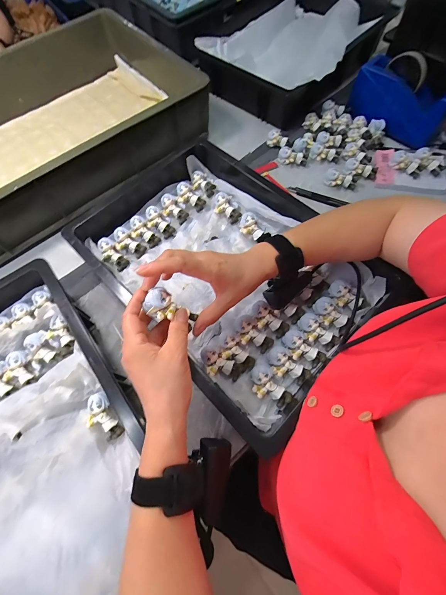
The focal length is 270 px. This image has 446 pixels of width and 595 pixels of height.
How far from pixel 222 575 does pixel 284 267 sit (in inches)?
27.40

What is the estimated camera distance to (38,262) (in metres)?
0.409

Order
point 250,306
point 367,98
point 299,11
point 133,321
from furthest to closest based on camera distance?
point 299,11, point 367,98, point 250,306, point 133,321

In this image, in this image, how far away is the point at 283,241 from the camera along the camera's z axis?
343 mm

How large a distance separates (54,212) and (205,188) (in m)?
0.291

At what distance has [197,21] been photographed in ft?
2.254

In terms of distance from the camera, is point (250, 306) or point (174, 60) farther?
point (174, 60)

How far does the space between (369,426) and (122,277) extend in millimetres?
404

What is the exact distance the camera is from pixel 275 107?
0.567 metres

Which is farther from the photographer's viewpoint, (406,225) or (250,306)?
(250,306)

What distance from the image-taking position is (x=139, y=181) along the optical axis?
510 mm

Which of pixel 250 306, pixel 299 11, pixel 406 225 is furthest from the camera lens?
pixel 299 11

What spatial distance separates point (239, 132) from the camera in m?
0.621

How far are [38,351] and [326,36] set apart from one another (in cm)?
75.3

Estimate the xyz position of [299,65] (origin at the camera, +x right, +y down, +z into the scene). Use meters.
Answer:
(0.166, -0.500, 0.575)

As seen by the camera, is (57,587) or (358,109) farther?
(358,109)

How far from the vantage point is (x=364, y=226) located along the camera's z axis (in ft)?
1.103

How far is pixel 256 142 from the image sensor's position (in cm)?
60.1

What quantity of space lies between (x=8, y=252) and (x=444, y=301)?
0.653m

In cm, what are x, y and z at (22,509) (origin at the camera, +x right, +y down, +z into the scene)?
(-24.5, 25.8, 32.5)

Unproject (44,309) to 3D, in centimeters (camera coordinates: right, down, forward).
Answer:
(-27.5, 1.9, 41.1)

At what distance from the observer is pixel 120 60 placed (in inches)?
25.40

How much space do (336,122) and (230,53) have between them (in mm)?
299
